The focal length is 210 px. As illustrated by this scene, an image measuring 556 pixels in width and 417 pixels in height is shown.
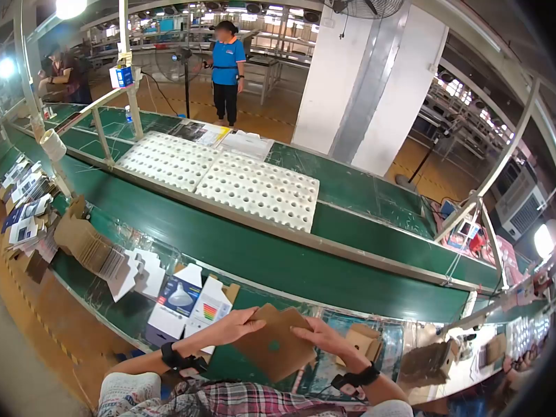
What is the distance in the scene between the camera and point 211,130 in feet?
4.26

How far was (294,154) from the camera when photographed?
4.156 feet

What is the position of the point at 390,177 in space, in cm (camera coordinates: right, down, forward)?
(148.6, -39.1, 252.4)

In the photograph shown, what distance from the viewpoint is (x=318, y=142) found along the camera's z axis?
2358 mm

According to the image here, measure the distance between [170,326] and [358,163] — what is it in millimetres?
2470

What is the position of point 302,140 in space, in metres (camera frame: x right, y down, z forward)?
(0.288, -0.778, 2.365)

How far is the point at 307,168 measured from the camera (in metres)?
1.22

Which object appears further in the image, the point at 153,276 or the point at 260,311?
the point at 153,276

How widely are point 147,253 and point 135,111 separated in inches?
31.97

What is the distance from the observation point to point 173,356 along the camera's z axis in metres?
0.27

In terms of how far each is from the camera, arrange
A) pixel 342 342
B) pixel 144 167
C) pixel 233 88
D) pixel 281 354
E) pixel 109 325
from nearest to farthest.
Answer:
pixel 342 342 < pixel 281 354 < pixel 109 325 < pixel 144 167 < pixel 233 88

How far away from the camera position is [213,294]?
65.6 cm

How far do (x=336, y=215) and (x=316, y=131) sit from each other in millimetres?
1463

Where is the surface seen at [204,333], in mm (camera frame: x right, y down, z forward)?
(-116, 213, 300)

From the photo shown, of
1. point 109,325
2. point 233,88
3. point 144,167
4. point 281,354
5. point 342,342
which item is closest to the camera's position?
point 342,342

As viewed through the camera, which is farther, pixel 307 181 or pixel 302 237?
pixel 307 181

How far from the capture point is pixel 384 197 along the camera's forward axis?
3.978 feet

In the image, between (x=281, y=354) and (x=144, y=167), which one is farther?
(x=144, y=167)

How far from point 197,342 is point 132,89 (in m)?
1.20

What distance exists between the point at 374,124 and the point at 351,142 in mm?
367

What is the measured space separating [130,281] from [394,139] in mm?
2493

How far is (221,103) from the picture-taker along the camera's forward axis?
2251mm

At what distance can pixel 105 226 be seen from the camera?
732 millimetres
